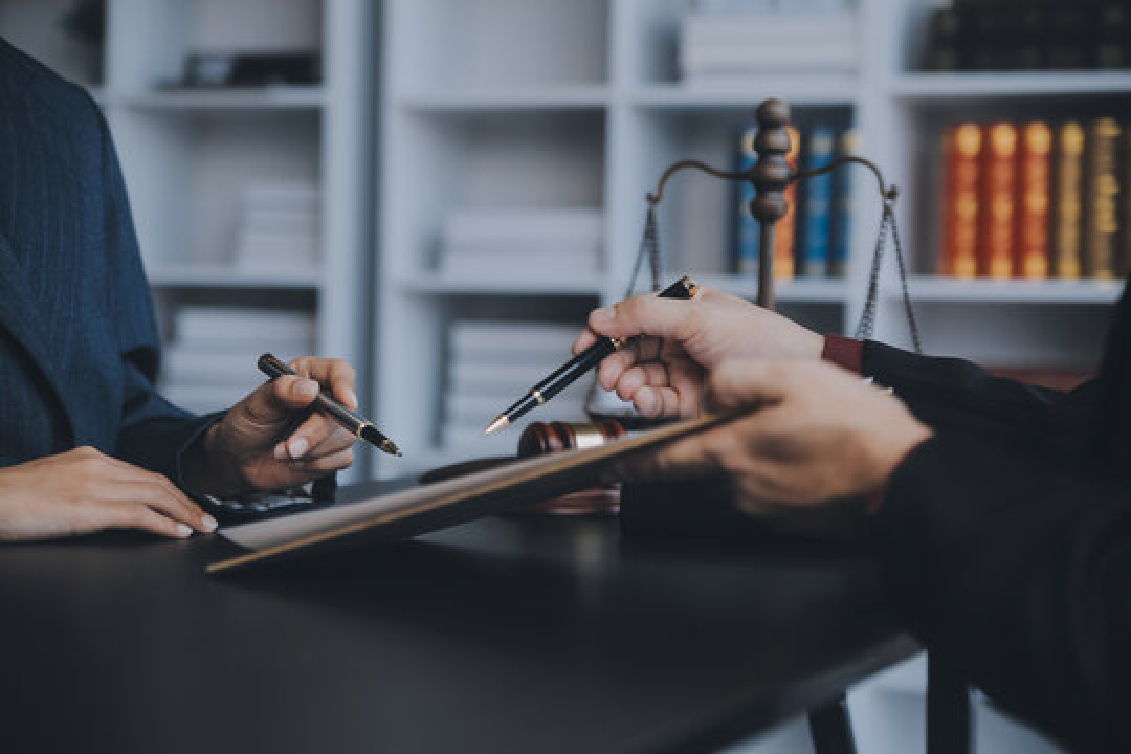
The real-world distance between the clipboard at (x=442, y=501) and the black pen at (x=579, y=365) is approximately 28.1 centimeters.
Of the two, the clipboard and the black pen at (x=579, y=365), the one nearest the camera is the clipboard.
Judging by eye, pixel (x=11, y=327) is 108.6 centimeters from the camera.
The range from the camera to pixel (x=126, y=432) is 120.0 centimeters.
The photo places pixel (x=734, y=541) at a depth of 93.4 centimeters.
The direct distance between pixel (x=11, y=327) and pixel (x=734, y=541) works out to 46.8 centimeters.
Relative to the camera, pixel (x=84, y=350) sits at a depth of 118.2 centimeters.
